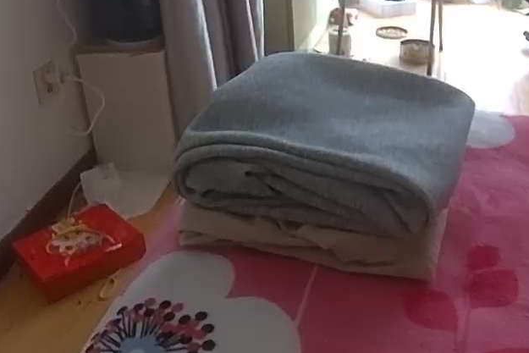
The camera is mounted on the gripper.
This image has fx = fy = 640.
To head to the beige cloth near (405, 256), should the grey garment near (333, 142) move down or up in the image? down
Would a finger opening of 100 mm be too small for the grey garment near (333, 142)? yes
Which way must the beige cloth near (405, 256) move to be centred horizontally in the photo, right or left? left
